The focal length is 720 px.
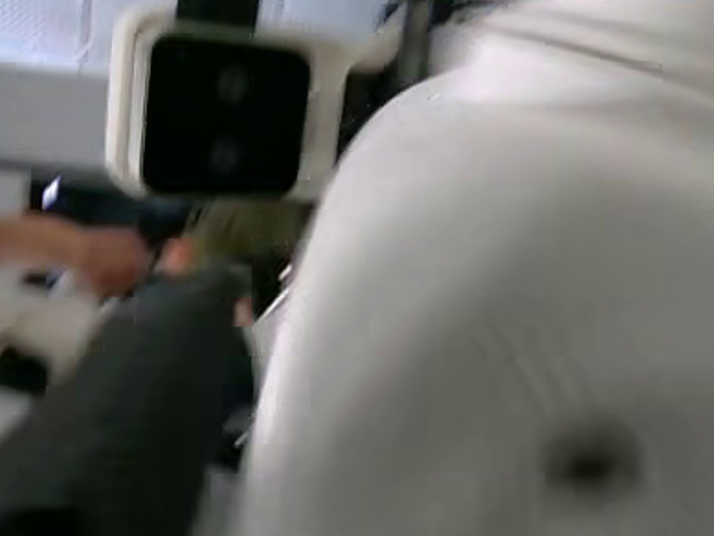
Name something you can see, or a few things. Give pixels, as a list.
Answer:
- heater (630, 377)

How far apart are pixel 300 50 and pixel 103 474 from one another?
5.61 inches

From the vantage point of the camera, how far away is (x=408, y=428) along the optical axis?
0.219 feet

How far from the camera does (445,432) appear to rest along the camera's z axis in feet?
0.217

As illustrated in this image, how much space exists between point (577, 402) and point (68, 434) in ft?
0.156

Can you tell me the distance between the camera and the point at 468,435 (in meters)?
0.066

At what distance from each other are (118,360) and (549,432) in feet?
0.148

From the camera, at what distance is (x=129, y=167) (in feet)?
0.593

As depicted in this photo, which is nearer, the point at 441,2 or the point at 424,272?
the point at 424,272

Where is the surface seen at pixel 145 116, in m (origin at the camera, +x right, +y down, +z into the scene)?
(-0.053, -0.038, 0.183)

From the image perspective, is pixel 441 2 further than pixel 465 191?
Yes

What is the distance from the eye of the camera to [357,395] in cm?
6.7

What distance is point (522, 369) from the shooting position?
0.208 feet

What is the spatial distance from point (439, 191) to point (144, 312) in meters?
0.039

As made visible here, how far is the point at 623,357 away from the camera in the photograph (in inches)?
2.44

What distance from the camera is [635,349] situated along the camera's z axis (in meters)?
0.062

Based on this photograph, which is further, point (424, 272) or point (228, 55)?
point (228, 55)

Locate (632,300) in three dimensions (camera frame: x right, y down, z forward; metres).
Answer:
(0.024, 0.003, 0.061)
